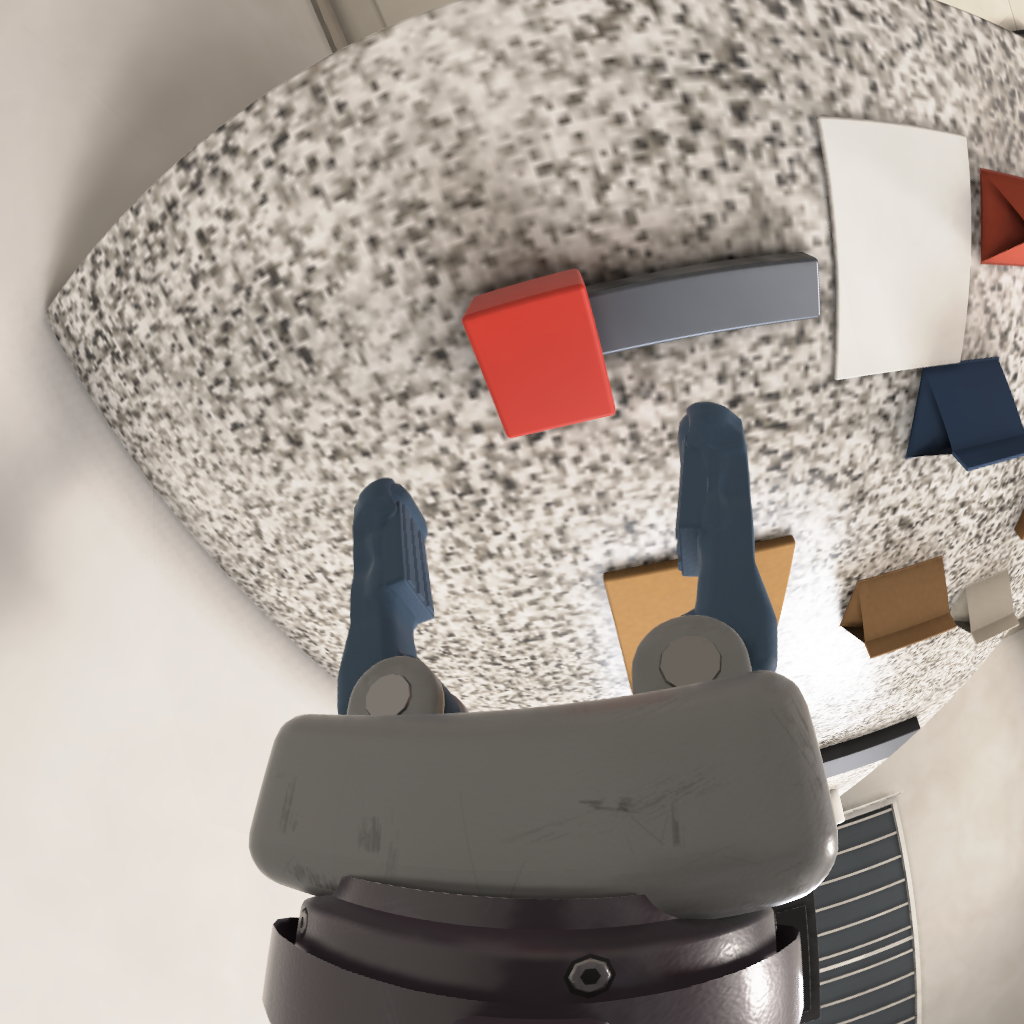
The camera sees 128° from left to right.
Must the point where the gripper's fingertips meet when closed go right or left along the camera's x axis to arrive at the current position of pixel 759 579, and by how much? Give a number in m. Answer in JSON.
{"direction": "right", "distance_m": 0.033}

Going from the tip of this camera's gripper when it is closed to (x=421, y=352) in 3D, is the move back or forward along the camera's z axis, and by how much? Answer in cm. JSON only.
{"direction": "forward", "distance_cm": 6.1}

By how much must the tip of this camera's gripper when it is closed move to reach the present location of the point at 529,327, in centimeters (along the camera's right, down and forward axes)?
(-0.3, -4.6, 1.1)

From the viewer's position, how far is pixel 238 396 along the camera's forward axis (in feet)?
0.66

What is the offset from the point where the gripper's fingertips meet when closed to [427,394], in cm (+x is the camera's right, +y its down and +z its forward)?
(-4.6, -4.1, 7.5)

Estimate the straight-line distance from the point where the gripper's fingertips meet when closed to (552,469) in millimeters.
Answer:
100

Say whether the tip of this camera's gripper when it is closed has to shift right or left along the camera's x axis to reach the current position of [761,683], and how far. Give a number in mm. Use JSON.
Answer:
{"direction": "right", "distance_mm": 19}

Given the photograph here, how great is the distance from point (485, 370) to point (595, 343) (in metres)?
0.04

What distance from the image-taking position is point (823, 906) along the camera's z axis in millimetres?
1365

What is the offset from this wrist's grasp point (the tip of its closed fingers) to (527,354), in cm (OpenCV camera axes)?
(-0.3, -3.9, 1.7)

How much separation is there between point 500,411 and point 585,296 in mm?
49

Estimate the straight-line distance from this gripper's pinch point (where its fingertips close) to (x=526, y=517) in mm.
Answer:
121

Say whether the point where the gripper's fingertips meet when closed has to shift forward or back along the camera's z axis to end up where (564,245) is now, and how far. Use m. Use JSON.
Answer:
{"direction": "forward", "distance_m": 0.028}

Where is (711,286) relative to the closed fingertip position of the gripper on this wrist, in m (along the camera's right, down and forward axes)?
(0.065, -0.072, 0.020)

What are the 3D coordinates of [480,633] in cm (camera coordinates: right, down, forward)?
(-2.3, 8.7, 32.0)

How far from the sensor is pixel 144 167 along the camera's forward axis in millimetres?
215

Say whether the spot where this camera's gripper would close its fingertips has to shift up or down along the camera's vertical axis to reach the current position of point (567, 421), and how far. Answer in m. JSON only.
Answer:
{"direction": "up", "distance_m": 0.020}

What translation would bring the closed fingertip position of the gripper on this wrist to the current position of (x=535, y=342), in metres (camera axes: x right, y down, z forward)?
(-0.001, -0.042, 0.014)

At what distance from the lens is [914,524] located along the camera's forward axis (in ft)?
0.74

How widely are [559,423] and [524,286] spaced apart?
4.9 centimetres
